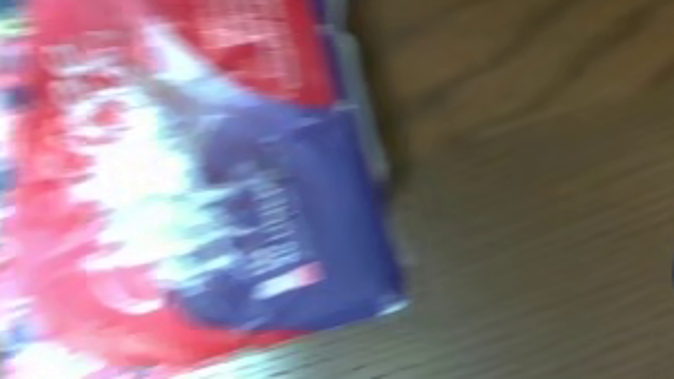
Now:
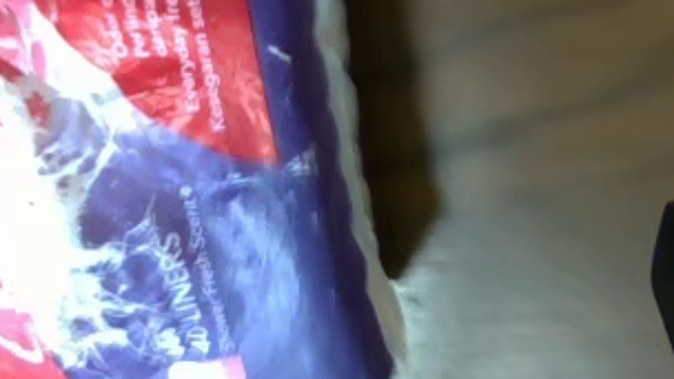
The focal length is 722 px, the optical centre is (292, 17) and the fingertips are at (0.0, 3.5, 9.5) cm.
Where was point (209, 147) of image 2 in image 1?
[286, 102]
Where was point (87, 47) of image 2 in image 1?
[190, 44]
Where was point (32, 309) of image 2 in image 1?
[152, 257]
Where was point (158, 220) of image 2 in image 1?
[252, 166]
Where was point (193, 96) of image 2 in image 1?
[272, 66]
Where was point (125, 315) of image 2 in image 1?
[236, 239]
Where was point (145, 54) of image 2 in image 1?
[239, 42]
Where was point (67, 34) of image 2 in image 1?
[176, 36]
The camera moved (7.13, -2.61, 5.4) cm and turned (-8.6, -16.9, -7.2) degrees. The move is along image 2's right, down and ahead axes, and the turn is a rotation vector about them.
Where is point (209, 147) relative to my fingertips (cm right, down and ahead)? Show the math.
Same point in image 1: (286, 102)
Lens distortion: small
Corrected for the turn = (286, 102) rotated by (8.6, 16.9, 7.2) degrees = (500, 6)
Shift in x = 500 - 209 = 291 px
Pixels from centre = 500 - 292 = 208 px
Depth = (focal length * move right - pixels from centre * move ahead) / shift = (722 * 7.13 - 208 * 5.4) / 291 = (5147.86 - 1123.2) / 291 = 4024.66 / 291 = 13.8 cm
Right of the camera = (x - centre x) * depth / focal length = (209 - 292) * 13.8 / 722 = -1.6 cm
Down from the camera = (y - centre y) * depth / focal length = (147 - 17) * 13.8 / 722 = 2.5 cm
Offset = (right, down, depth) - fingertips = (-1.6, 2.5, 13.8) - (0.0, 3.5, 9.5) = (-1.6, -1.0, 4.3) cm
Would closing now pinch that exact spot? no
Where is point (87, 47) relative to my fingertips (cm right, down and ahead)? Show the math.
Same point in image 1: (190, 44)
Lens distortion: small
Corrected for the turn = (190, 44) rotated by (8.6, 16.9, 7.2) degrees = (409, -65)
Shift in x = 409 - 87 = 322 px
Pixels from centre = 409 - 292 = 117 px
Depth = (focal length * move right - pixels from centre * move ahead) / shift = (722 * 7.13 - 117 * 5.4) / 322 = (5147.86 - 631.8) / 322 = 4516.06 / 322 = 14.0 cm
Right of the camera = (x - centre x) * depth / focal length = (87 - 292) * 14.0 / 722 = -4.0 cm
Down from the camera = (y - centre y) * depth / focal length = (47 - 17) * 14.0 / 722 = 0.6 cm
Offset = (right, down, depth) - fingertips = (-4.0, 0.6, 14.0) - (0.0, 3.5, 9.5) = (-4.0, -2.9, 4.5) cm
Would closing now pinch that exact spot? no
